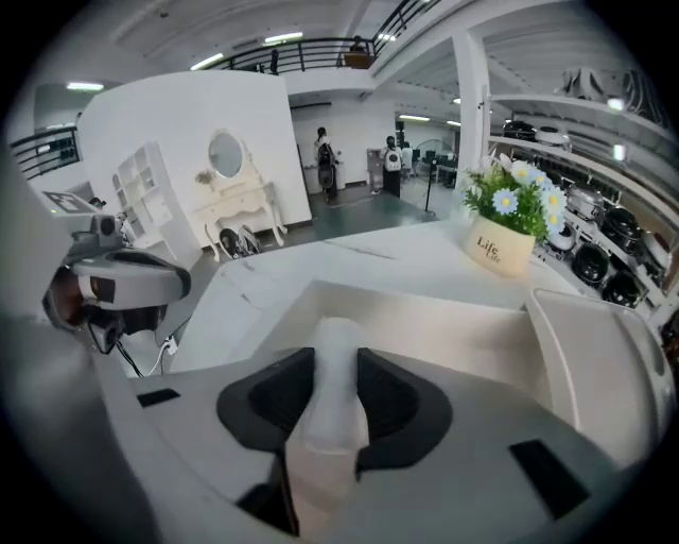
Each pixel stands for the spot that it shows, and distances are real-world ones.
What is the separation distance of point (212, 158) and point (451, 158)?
735.1 cm

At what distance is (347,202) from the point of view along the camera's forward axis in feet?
10.50

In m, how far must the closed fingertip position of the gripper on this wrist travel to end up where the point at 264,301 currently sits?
0.15

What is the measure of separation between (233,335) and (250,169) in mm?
2258

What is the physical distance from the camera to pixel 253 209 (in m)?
1.69

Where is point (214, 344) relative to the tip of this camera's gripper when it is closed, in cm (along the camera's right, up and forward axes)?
(-15.5, -4.4, 6.1)

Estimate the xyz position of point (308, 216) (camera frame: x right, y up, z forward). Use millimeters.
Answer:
(-460, 811, 2310)

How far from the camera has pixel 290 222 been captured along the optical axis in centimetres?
229.2

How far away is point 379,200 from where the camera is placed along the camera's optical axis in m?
3.13

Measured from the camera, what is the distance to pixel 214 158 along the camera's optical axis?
148.7cm

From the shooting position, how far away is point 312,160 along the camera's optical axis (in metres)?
3.87

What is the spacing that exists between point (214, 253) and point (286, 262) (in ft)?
9.13

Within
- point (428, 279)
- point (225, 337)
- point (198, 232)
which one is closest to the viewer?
point (225, 337)

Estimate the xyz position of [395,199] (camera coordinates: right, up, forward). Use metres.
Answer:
(1.193, 1.511, 3.140)

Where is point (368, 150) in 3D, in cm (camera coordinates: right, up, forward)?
(85.3, 344.6, 394.0)

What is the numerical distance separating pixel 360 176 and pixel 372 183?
452 mm

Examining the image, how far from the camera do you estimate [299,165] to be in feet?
6.10

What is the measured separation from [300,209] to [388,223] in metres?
1.29

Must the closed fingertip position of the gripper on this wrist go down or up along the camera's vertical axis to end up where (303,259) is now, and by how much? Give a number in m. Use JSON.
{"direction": "up", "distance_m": 0.073}

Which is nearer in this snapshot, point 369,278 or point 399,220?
point 369,278

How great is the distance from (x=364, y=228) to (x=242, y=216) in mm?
1761

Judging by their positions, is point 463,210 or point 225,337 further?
point 463,210

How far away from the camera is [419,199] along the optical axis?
11.868 ft

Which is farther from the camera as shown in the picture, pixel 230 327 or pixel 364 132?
pixel 364 132

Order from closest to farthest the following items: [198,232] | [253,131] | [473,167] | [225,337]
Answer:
1. [225,337]
2. [473,167]
3. [253,131]
4. [198,232]

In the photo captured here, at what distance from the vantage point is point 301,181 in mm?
1985

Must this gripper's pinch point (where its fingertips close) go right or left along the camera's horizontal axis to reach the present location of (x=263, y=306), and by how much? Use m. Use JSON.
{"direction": "left", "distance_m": 0.101}
